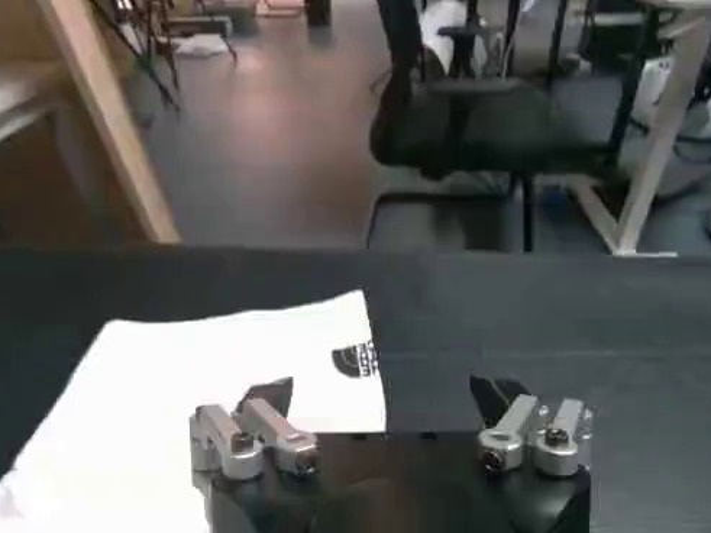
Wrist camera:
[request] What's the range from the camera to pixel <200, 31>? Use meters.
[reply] ~4.352 m
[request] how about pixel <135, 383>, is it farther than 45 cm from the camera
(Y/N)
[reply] N
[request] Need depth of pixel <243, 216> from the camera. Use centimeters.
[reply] ~205.0 cm
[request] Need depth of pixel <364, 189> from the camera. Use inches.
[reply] ~84.7 in
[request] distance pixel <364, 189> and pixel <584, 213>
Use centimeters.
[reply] ~92.1 cm
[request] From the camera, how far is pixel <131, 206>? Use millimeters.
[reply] ~993 mm
